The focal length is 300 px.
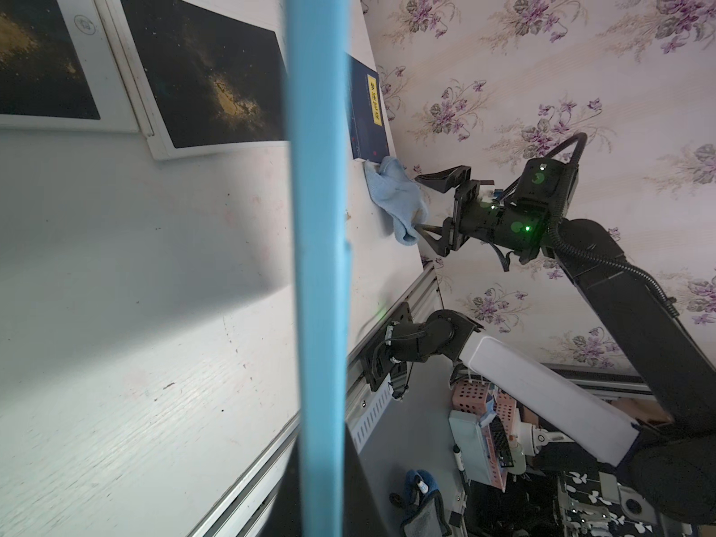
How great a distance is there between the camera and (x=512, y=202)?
1.629 ft

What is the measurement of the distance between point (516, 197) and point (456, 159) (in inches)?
11.50

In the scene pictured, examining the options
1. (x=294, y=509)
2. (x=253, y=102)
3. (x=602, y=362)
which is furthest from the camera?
(x=602, y=362)

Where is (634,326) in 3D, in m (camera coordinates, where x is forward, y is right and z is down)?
(0.389, 0.318, 0.063)

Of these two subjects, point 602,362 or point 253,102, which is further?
point 602,362

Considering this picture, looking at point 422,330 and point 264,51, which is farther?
point 422,330

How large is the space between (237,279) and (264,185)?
11.6 centimetres

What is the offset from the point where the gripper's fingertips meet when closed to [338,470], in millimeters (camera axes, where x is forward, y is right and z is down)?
(-37, 7, -13)

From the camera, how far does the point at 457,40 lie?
0.672m

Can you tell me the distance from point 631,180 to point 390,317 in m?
0.512

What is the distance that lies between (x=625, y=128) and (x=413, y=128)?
395mm

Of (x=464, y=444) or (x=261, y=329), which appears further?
(x=464, y=444)

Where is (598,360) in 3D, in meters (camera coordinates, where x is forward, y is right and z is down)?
(0.740, 0.531, 0.193)

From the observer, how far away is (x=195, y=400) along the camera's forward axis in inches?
10.32

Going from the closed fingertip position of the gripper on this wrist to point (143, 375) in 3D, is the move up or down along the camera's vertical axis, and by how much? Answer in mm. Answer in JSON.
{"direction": "down", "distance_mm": 32}

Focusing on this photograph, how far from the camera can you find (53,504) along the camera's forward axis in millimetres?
177

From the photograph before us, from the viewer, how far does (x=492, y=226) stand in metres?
0.504

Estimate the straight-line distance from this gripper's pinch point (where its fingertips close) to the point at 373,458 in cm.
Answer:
46.3

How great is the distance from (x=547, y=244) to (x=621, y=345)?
14.0 cm

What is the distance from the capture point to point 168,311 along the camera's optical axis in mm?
249

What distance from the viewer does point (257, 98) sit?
1.196ft

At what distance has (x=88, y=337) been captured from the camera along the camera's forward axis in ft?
0.657

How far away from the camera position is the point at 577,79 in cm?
61.3

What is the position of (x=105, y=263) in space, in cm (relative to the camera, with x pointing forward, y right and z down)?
(21.3, -19.6, -0.4)

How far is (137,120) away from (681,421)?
1.989ft

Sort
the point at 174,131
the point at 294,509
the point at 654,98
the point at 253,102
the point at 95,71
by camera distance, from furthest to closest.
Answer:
the point at 654,98 → the point at 253,102 → the point at 174,131 → the point at 95,71 → the point at 294,509

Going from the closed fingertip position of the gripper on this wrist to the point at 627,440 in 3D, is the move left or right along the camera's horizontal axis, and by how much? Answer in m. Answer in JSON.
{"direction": "right", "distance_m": 0.306}
